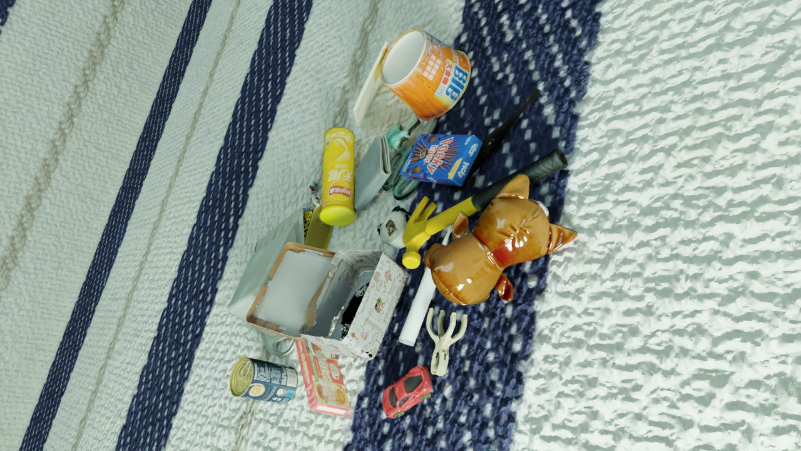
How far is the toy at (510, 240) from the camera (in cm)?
81.9
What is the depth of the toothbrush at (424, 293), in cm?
93.8
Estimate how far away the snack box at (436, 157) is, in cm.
99.2
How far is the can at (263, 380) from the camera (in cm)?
111.6
